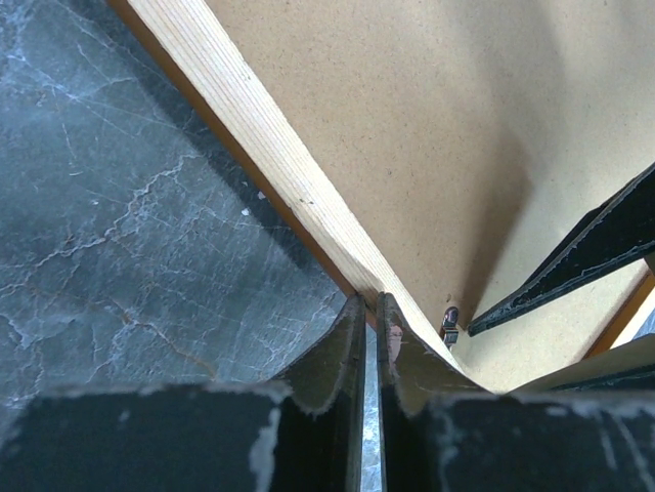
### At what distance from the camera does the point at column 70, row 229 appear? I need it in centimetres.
Around 12.2cm.

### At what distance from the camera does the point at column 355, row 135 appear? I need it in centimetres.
Around 14.0cm.

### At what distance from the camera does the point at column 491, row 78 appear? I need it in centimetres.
Around 16.0cm.

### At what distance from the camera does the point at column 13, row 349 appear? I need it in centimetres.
Around 12.3cm.

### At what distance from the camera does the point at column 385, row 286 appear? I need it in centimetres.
Around 14.7cm.

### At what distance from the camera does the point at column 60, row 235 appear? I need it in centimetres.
Around 12.2cm.

